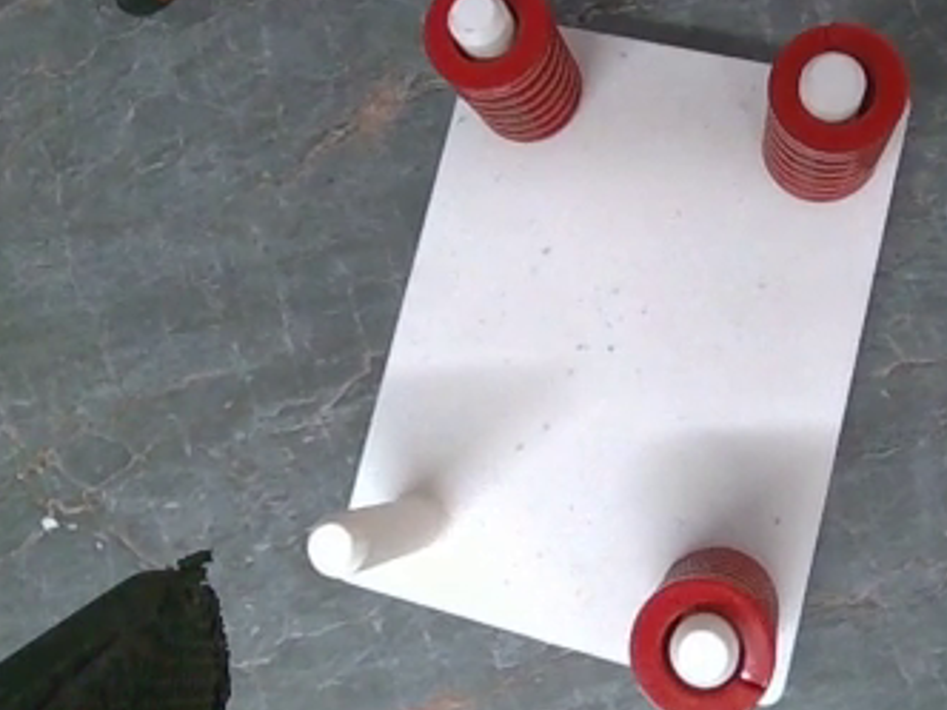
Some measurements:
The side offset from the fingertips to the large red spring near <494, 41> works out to 20 millimetres left.
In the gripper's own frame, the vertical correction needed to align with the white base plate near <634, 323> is 80 millimetres down.
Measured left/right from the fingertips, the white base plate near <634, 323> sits 14 millimetres right.
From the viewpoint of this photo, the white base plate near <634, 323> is 292 millimetres away.
